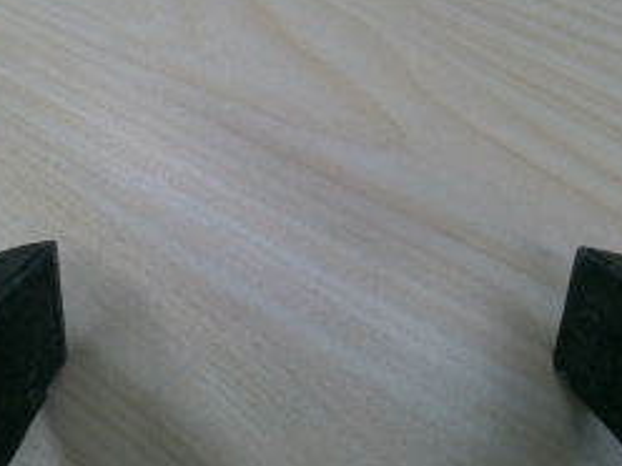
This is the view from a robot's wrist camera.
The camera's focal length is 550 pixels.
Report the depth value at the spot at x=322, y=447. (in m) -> I'd say 0.093 meters.
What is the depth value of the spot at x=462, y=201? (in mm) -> It's about 118 millimeters away.
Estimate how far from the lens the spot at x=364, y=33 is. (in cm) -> 13.8 centimeters, roughly.
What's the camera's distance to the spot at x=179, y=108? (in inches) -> It's about 4.8 inches away.
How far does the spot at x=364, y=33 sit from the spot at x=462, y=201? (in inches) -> Around 2.0 inches, point to point.
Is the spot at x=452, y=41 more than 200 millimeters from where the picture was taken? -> no
